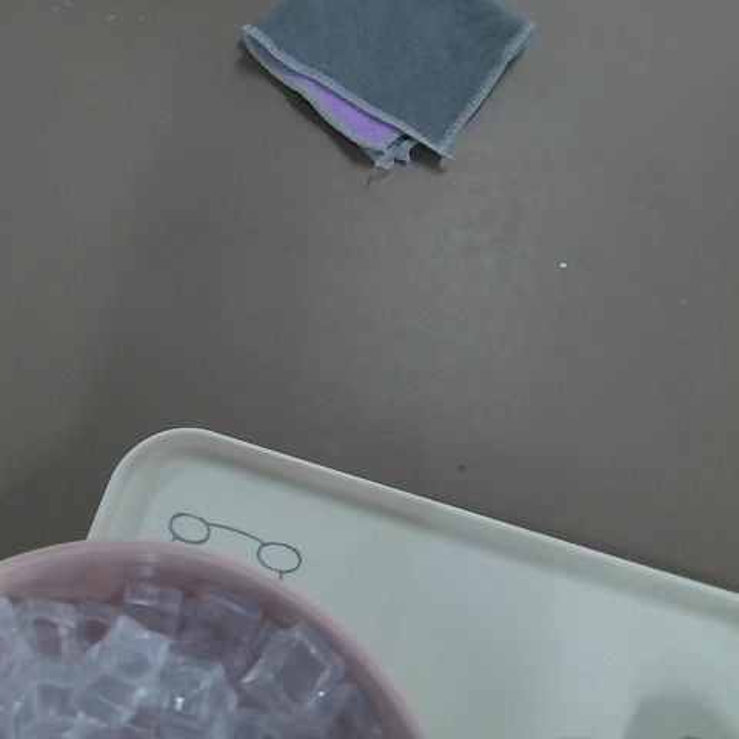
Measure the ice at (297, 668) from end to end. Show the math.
Real size ≈ 3.0 cm
Opposite edges: (269, 709), (322, 635)
Size in the image = sqrt((322 - 269)^2 + (709 - 635)^2) = 91 px
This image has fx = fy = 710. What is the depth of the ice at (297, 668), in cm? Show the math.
Distance = focal length * real size / size in the image = 710 * 3.0 / 91 = 23.4 cm
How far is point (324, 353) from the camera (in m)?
0.349
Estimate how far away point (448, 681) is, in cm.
29.9
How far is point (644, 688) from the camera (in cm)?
29.9
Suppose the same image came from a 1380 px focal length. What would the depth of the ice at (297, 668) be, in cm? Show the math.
Distance = focal length * real size / size in the image = 1380 * 3.0 / 91 = 45.5 cm
